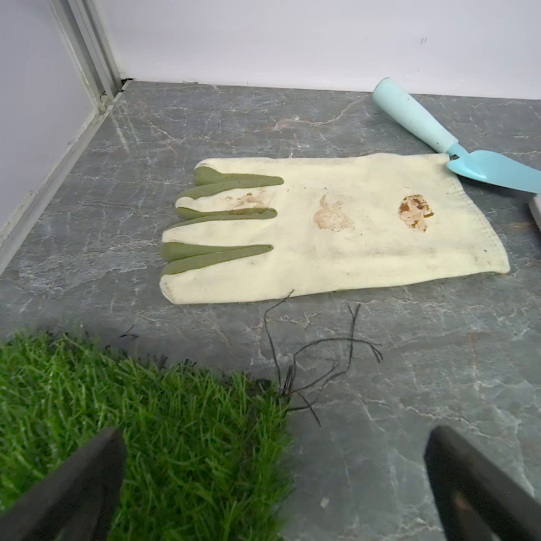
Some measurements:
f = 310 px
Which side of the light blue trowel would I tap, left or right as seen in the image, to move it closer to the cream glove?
right
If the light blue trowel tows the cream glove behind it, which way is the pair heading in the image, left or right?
right
